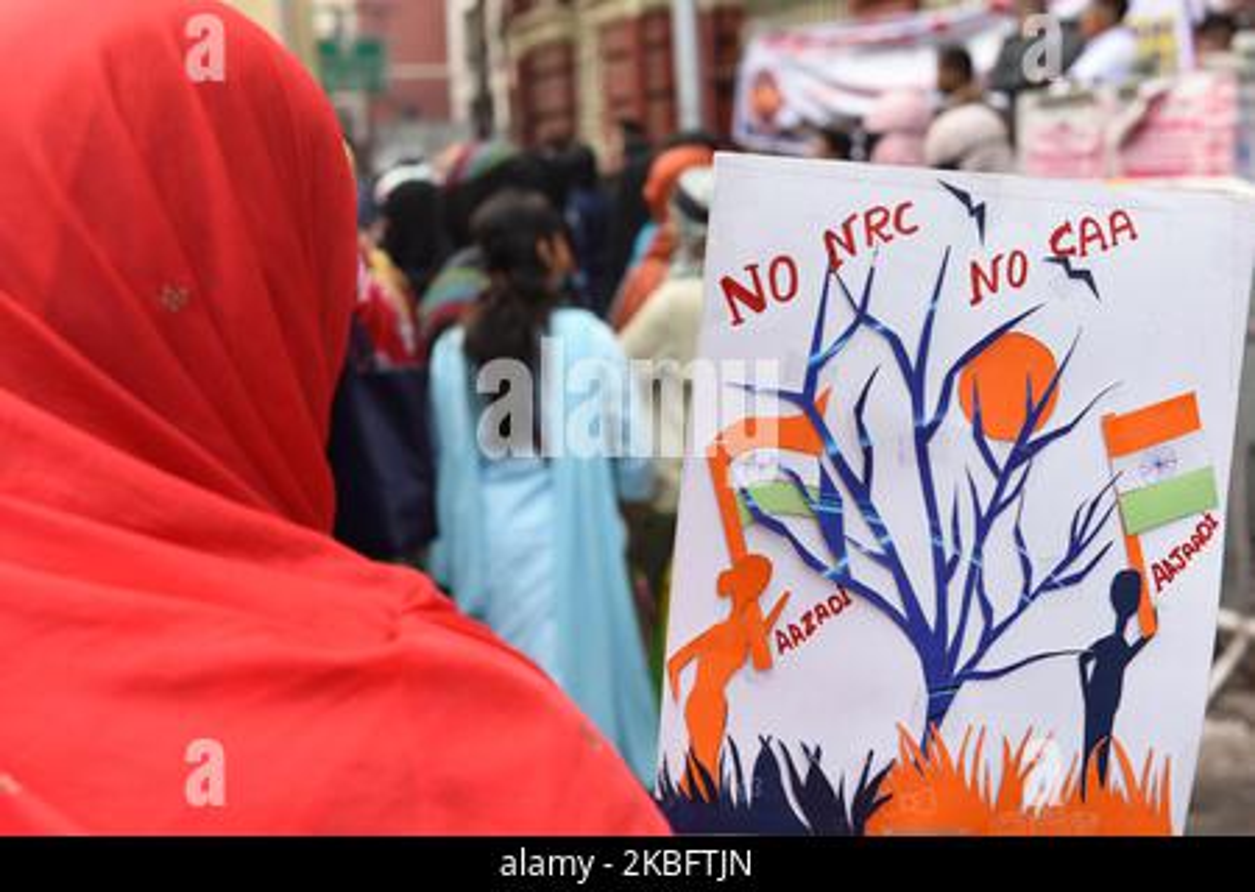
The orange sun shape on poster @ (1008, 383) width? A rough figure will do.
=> 0.1 m
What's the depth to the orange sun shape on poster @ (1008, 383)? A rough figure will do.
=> 2.9 m
